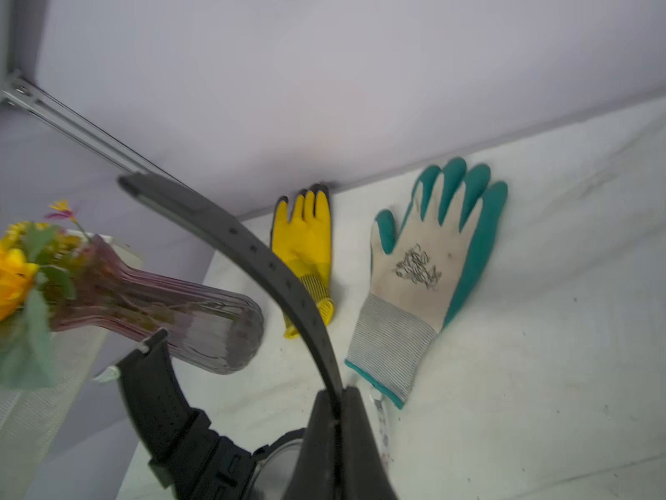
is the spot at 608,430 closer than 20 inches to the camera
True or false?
true
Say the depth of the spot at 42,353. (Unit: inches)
7.0 inches
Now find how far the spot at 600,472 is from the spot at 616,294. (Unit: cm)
10.1 centimetres
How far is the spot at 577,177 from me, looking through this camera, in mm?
229 millimetres
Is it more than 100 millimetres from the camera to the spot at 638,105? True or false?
true
